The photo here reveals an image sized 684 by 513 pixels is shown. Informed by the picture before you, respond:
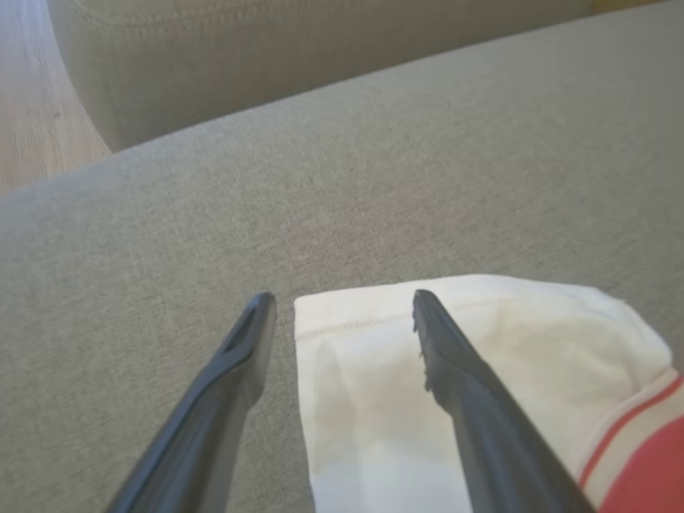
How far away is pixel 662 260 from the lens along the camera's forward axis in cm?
15.8

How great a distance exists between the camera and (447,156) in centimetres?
18.0

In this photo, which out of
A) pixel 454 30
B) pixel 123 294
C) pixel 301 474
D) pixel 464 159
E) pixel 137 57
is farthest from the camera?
pixel 454 30

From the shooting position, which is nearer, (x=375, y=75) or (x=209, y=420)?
(x=209, y=420)

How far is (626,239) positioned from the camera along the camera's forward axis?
0.531 feet

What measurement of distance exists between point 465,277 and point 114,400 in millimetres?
146

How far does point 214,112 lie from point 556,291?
11.34 inches

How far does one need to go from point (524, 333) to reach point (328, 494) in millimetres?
91

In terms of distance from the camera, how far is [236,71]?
0.29 m

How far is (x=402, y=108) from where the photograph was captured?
0.20 m

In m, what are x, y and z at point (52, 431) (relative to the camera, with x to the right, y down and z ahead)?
(-0.111, 0.067, 0.126)

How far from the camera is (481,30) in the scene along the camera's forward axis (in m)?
0.34

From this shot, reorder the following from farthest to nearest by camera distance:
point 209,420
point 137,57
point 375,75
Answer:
1. point 137,57
2. point 375,75
3. point 209,420

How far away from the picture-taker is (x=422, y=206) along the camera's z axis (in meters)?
0.17

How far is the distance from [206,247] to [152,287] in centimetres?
2.8

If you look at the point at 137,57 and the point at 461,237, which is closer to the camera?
the point at 461,237

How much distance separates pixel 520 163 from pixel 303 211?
4.45 inches

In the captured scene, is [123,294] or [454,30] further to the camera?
[454,30]

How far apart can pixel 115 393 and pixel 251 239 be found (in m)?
0.08

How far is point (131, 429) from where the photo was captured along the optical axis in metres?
0.13

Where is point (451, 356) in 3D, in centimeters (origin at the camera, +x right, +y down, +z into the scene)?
(2.4, 2.2, 7.6)

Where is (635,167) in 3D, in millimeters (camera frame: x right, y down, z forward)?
(154, -47, 179)

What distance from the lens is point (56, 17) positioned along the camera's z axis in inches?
10.91
